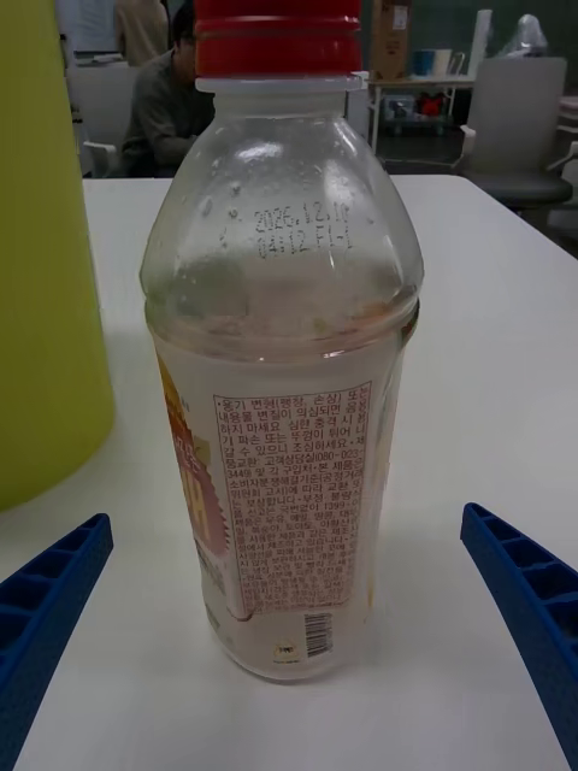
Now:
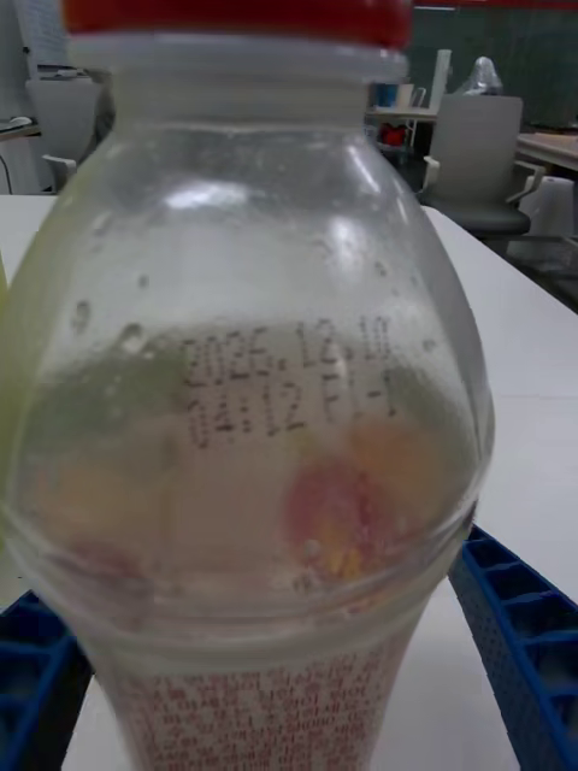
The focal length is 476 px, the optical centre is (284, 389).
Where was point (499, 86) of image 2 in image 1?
[544, 45]
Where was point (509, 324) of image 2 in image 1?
[523, 280]
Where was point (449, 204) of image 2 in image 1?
[486, 174]
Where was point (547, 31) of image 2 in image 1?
out of view
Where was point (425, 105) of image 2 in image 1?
[464, 71]
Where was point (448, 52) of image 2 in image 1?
[489, 12]
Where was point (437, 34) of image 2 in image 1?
out of view
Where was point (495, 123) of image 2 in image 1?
[536, 86]
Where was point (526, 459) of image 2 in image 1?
[524, 389]
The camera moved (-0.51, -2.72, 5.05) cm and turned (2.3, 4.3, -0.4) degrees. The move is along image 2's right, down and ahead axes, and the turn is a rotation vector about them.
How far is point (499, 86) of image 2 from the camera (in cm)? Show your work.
Match in image 1: (544, 45)
Lens distortion: too large to triangulate
Depth by eye: about 363.0 cm
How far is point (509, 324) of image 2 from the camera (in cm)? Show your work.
Match in image 1: (523, 280)
Lens distortion: small
Corrected for the turn = (523, 280) rotated by (-2.3, -4.3, 0.4) degrees = (479, 305)
Disparity in x = 479 - 509 = -30 px
Pixels from centre = 479 - 284 = 195 px
Depth = (focal length * move right - pixels from centre * move ahead) / disparity = (476 * (-0.51) - 195 * 5.05) / (-30) = (-242.76 - 984.75) / (-30) = -1227.51 / (-30) = 40.9 cm
